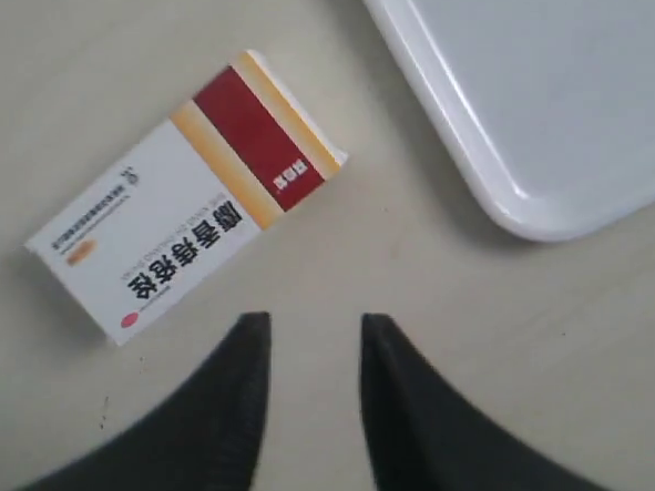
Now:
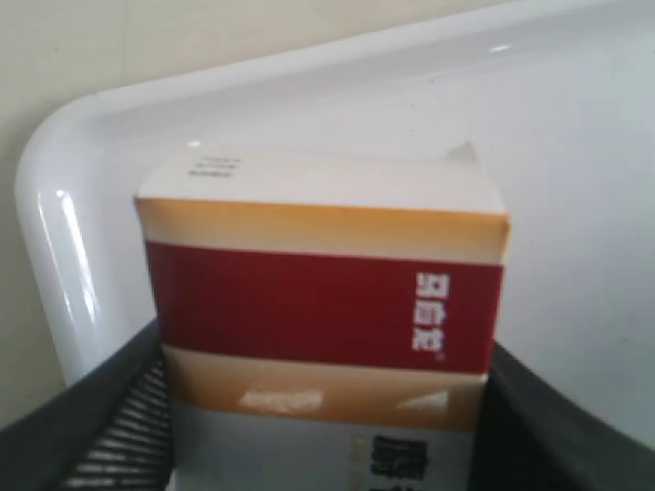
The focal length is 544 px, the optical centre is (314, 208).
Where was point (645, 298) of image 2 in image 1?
out of view
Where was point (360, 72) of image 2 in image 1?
out of view
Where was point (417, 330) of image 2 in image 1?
moved
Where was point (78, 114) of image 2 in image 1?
out of view
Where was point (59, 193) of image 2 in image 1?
out of view
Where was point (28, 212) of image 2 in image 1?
out of view
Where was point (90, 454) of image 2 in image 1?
on the gripper
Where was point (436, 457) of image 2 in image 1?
moved
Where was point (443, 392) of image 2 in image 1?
moved
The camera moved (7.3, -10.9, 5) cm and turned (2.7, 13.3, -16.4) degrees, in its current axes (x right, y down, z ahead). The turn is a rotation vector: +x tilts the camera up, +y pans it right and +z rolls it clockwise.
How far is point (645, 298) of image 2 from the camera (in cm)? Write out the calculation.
Match in image 1: out of view, so can't triangulate
Estimated depth ≈ 19.2 cm
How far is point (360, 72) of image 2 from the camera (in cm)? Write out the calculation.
Match in image 1: out of view, so can't triangulate
Estimated depth ≈ 17.8 cm
